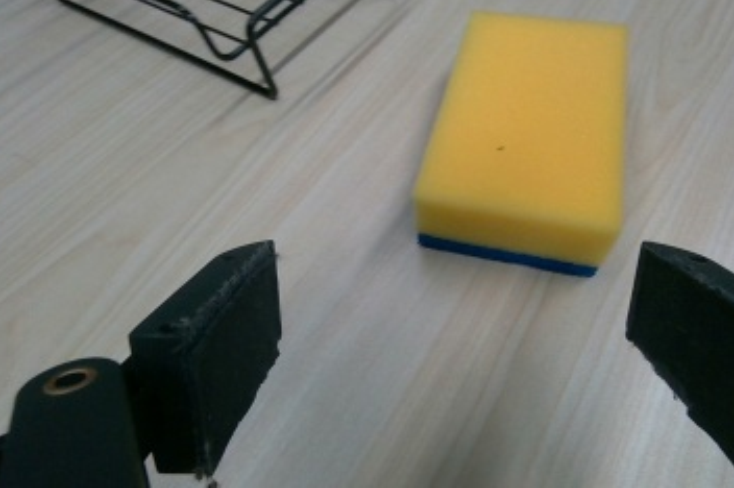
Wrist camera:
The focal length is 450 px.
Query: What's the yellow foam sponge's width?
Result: ~6.7 cm
